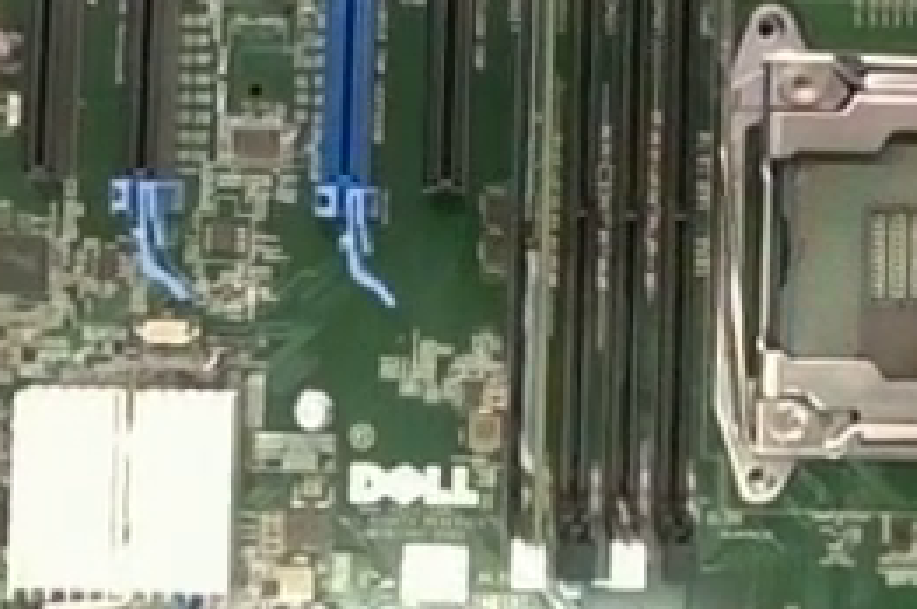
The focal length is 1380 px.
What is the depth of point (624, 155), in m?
0.289
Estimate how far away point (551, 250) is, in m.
0.288
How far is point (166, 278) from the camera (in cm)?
27.0
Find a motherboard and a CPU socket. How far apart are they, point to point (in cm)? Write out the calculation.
Motherboard: pixel (572, 89), depth ≈ 28.9 cm
CPU socket: pixel (908, 313), depth ≈ 28.8 cm
Difference in the image plane ≈ 8.4 cm
Depth difference = 28.9 - 28.8 = 0.1 cm
Straight-line distance = √(difference in the image plane² + depth difference²) = √(8.4² + 0.1²) = 8.4 cm
